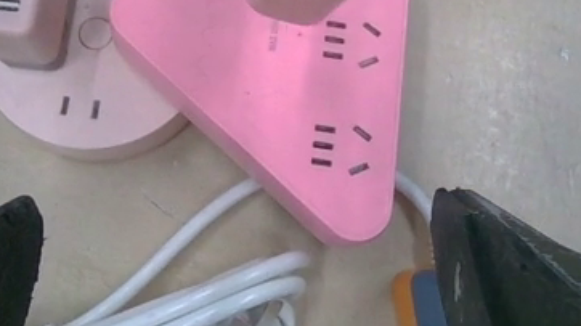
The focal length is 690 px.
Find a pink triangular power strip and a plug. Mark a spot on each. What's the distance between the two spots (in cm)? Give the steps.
Pink triangular power strip: at (284, 89), depth ≈ 26.0 cm
Plug: at (20, 8), depth ≈ 24.5 cm
Difference in the image plane ≈ 9.9 cm
Depth difference = 26.0 − 24.5 = 1.5 cm
Straight-line distance = √(difference in the image plane² + depth difference²) = √(9.9² + 1.5²) = 10.0 cm
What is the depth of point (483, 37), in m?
0.34
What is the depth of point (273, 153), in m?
0.25
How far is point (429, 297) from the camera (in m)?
0.25
